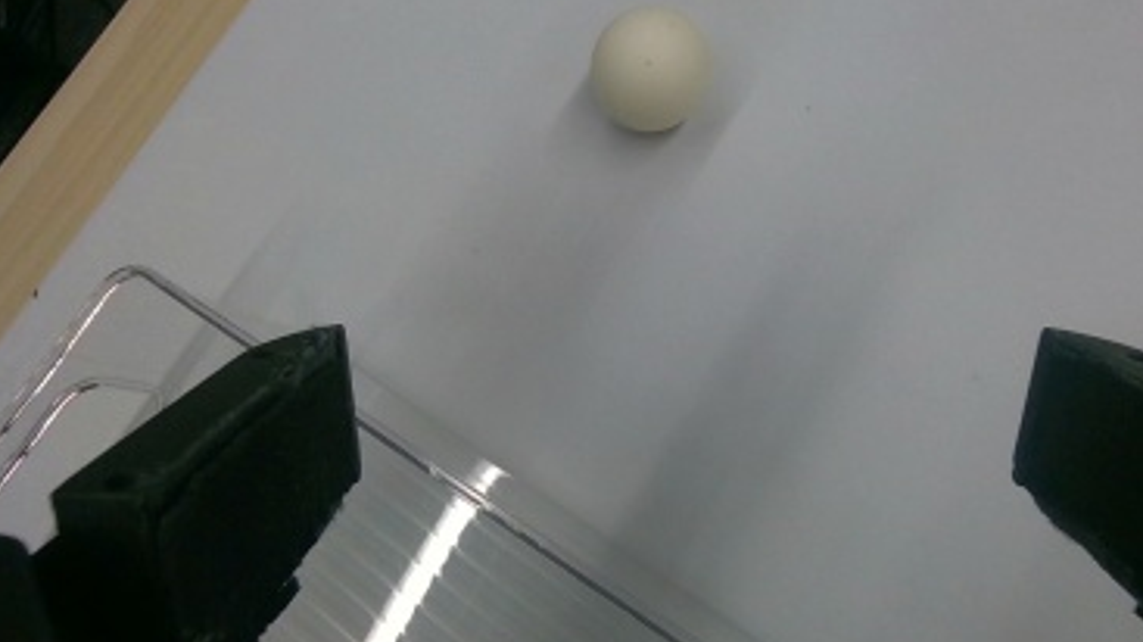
**Question:** I'm about to grab the white ball. How wide is it? [cm] Leave out the unit.
**Answer:** 3.8

**Question:** what is distance of the white ball to the camera
[cm] Leave out the unit.
**Answer:** 21.6

